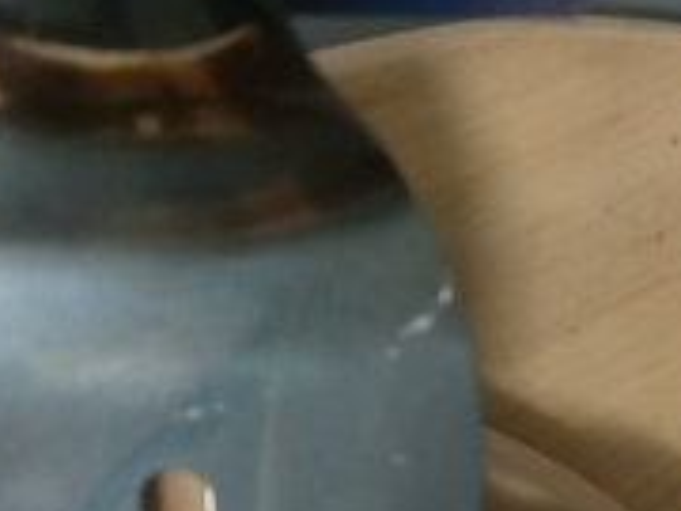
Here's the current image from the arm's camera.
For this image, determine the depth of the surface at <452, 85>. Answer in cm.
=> Roughly 11.3 cm.
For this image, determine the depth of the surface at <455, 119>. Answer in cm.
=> It's about 11.4 cm away.
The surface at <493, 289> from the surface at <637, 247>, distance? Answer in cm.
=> 1.6 cm or so.
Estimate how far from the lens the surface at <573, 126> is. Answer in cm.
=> Maybe 11.6 cm.
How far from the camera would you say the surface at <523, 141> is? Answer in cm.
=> 11.6 cm or so.
